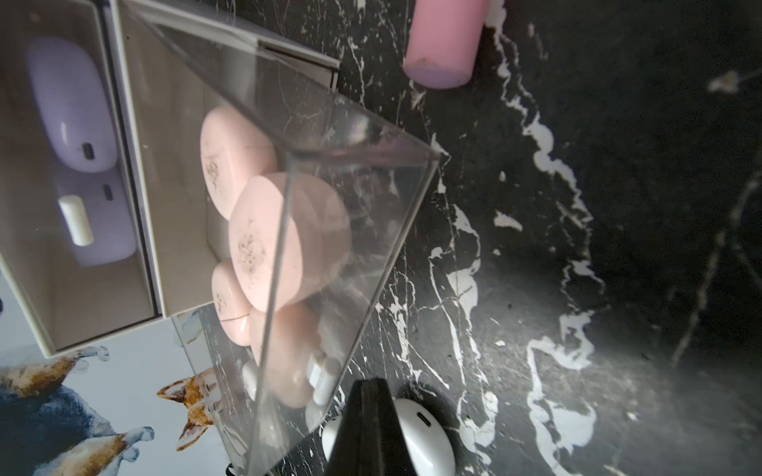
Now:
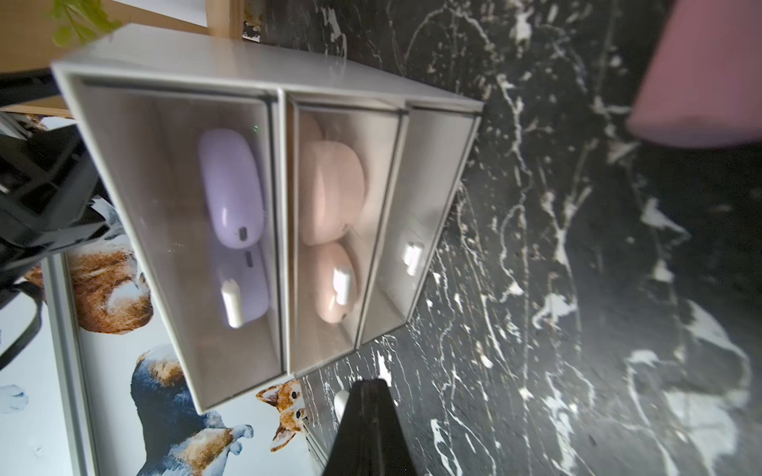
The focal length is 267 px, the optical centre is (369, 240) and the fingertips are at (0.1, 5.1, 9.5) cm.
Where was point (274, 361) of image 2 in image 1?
[147, 304]
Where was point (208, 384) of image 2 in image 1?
[60, 317]
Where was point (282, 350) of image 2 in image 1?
[152, 289]
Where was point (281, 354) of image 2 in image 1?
[153, 294]
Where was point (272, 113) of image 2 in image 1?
[105, 16]
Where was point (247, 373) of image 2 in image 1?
[112, 312]
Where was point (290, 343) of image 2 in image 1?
[162, 279]
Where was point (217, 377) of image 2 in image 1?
[72, 313]
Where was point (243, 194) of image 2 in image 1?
[85, 107]
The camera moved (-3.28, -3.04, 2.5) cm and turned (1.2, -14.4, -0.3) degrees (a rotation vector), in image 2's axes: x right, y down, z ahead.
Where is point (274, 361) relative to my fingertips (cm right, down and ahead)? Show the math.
Same point in image 1: (147, 304)
Lens distortion: small
Without the rotation = (147, 304) rotated by (-1.2, 14.4, 0.3) degrees = (242, 299)
Parallax in y = 299 - 361 = -62 px
Pixels from centre = 299 - 240 = 59 px
Depth = (focal length * move down - pixels from centre * move ahead) / parallax = (267 * (-3.04) - 59 * 2.5) / (-62) = (-811.68 - 147.5) / (-62) = -959.18 / (-62) = 15.5 cm
Right of the camera ≈ -5.5 cm
Down from the camera ≈ 6.5 cm
Offset = (right, down, depth) - fingertips = (-5.5, 6.5, 15.5) - (0.1, 5.1, 9.5) = (-5.6, 1.4, 6.0) cm
If I closed now, would that point be between the fingertips? no
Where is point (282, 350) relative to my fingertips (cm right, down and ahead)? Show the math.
Same point in image 1: (152, 289)
Lens distortion: small
Without the rotation = (152, 289) rotated by (-1.2, 14.4, 0.3) degrees = (245, 286)
Parallax in y = 286 - 350 = -64 px
Pixels from centre = 286 - 240 = 46 px
Depth = (focal length * move down - pixels from centre * move ahead) / parallax = (267 * (-3.04) - 46 * 2.5) / (-64) = (-811.68 - 115) / (-64) = -926.68 / (-64) = 14.5 cm
Right of the camera ≈ -4.7 cm
Down from the camera ≈ 5.6 cm
Offset = (right, down, depth) - fingertips = (-4.7, 5.6, 14.5) - (0.1, 5.1, 9.5) = (-4.8, 0.5, 5.0) cm
If I closed now, would that point be between the fingertips? no
